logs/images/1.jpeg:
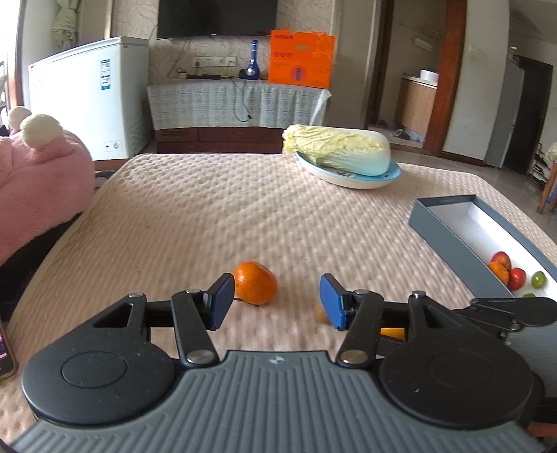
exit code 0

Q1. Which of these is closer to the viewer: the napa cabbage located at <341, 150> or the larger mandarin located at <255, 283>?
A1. larger mandarin

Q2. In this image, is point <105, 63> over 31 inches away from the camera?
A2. yes

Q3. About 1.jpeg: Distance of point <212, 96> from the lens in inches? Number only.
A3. 60.4

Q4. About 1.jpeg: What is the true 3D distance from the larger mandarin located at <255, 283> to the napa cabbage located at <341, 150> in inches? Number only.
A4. 12.3

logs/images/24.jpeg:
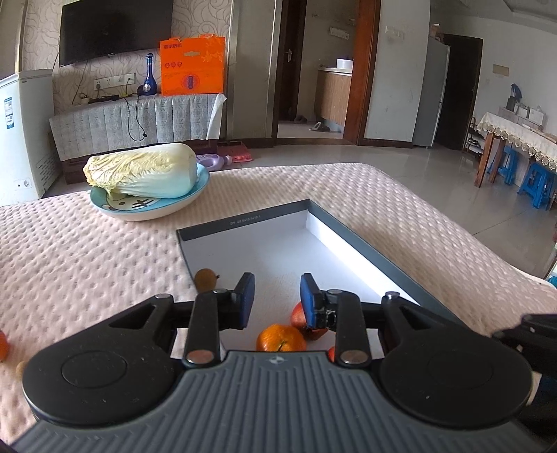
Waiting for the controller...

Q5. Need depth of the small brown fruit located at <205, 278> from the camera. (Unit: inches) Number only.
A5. 9.6

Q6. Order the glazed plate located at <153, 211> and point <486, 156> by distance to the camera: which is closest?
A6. glazed plate located at <153, 211>

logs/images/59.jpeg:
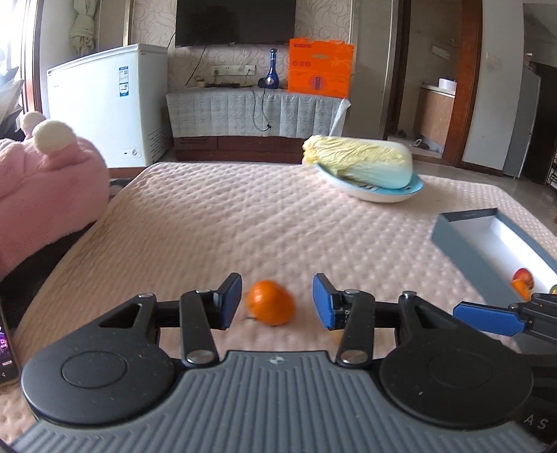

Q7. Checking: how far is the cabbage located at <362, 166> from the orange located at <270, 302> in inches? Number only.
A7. 12.2

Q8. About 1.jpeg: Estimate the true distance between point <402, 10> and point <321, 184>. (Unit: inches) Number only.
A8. 146.1

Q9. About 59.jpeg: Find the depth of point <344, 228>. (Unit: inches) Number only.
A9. 13.3

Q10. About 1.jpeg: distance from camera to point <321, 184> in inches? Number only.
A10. 16.9

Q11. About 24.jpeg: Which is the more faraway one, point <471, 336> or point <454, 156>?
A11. point <454, 156>

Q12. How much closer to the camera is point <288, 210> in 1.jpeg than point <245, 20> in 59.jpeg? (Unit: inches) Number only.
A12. 45.6

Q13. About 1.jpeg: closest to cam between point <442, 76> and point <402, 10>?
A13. point <442, 76>

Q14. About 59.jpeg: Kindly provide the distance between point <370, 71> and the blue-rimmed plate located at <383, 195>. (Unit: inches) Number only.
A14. 75.4

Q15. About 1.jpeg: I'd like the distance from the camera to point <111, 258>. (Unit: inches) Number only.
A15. 9.5

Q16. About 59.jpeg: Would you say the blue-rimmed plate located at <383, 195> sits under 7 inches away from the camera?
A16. no

